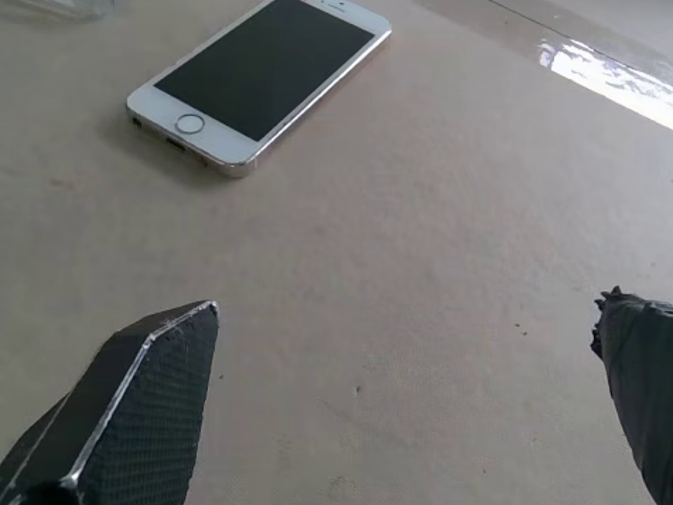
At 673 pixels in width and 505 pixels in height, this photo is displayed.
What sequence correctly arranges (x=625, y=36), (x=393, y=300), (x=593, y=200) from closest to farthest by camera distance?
(x=393, y=300) < (x=593, y=200) < (x=625, y=36)

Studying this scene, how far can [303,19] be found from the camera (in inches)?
10.45

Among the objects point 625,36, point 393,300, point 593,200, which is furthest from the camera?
point 625,36

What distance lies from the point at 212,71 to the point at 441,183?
4.15 inches

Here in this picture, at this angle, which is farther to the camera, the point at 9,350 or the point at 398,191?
the point at 398,191

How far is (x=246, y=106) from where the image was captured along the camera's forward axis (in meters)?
0.23

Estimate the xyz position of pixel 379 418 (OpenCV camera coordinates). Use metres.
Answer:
(0.013, 0.048, 0.159)

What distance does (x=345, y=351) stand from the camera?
0.17 meters

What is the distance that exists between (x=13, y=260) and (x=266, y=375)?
0.09 m

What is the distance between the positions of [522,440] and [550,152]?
0.419 ft

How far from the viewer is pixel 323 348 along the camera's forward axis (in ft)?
0.56

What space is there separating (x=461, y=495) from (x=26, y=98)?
214 mm

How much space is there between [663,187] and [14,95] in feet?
0.87

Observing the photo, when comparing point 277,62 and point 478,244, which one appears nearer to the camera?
point 478,244

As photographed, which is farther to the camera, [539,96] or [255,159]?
[539,96]

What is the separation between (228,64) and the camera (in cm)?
24.0

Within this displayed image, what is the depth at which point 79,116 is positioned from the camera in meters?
0.22

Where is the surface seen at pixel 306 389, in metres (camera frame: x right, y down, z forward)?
(-0.009, 0.040, 0.162)

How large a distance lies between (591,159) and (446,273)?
3.68 inches

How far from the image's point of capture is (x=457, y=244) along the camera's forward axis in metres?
0.20

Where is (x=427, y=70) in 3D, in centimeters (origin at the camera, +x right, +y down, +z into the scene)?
(4.2, -8.4, 25.8)

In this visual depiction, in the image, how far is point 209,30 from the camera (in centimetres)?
26.1

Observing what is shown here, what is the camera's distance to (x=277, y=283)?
7.21 inches
